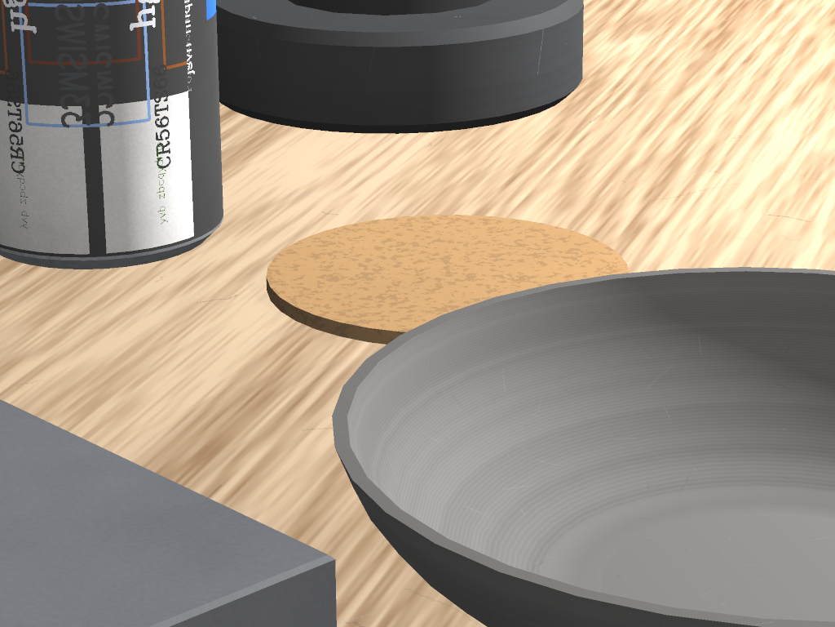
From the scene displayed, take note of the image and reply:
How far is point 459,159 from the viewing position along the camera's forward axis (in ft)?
2.62

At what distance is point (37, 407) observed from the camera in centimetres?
60.0

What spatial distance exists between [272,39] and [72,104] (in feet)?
0.52

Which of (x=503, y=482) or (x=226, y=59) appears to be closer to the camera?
(x=503, y=482)

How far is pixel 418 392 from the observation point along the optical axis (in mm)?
523

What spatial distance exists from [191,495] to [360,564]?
0.13 metres

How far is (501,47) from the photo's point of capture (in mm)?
825

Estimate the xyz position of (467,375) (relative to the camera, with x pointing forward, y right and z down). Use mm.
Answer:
(537, 11, 13)

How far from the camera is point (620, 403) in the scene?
0.55 metres

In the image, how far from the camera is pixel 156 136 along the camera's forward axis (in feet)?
2.25

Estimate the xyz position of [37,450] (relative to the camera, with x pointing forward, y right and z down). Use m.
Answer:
(0.414, -0.064, 0.023)

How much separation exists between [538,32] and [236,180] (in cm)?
12.6

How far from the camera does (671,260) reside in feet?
2.30

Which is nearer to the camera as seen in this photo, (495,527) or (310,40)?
(495,527)

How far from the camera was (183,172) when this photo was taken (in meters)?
0.70

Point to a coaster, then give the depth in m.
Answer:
(423, 270), 0.682 m

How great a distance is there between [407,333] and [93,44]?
18.5 cm

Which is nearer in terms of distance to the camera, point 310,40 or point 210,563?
point 210,563
